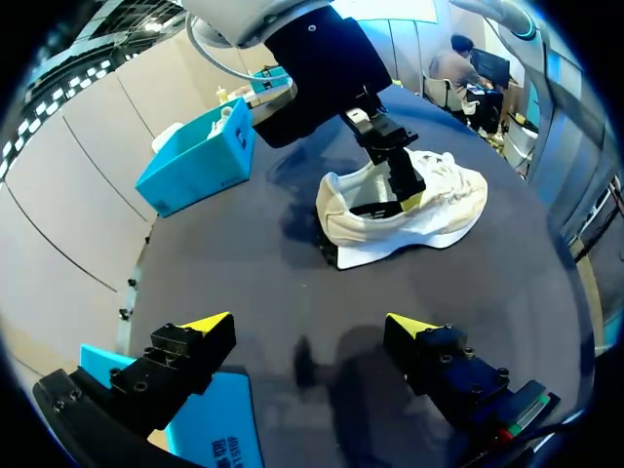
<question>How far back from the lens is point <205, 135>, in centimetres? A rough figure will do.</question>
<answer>About 64 centimetres.</answer>
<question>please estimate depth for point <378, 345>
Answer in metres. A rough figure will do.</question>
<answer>About 0.21 metres from the camera.</answer>
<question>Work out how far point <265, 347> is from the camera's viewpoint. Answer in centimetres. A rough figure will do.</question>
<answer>24 centimetres or so.</answer>
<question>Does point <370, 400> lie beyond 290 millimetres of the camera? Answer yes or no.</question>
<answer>No.</answer>
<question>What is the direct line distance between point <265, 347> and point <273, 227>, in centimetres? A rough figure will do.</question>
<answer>roughly 20 centimetres</answer>
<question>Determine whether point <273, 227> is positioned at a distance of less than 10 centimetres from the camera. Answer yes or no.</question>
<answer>No.</answer>
